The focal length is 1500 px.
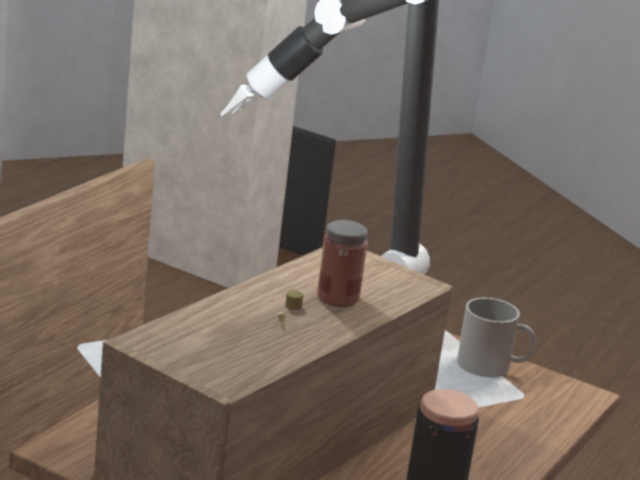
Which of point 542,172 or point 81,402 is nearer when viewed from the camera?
point 81,402

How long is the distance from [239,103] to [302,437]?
0.764m

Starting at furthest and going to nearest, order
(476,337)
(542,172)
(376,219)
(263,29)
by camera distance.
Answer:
(542,172), (376,219), (263,29), (476,337)

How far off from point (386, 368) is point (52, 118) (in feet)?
11.090

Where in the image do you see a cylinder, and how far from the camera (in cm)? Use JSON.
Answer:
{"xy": [294, 300], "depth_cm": 214.5}

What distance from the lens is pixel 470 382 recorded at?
2461 millimetres

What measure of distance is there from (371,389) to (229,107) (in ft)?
2.215

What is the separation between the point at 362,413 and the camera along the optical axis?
2184mm

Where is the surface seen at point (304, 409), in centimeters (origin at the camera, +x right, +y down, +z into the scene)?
(-2.1, 23.1, 204.5)

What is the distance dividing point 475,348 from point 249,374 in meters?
0.612

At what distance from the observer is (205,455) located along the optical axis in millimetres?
1933

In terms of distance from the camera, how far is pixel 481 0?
594.3cm

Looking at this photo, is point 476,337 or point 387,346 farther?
point 476,337

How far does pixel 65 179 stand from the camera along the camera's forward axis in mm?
5241

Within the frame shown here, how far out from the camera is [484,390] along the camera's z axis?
8.010 feet

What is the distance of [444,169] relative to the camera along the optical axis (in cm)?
576.8

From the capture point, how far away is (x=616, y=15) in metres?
5.285

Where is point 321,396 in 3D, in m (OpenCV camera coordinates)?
(0.002, 0.216, 2.071)
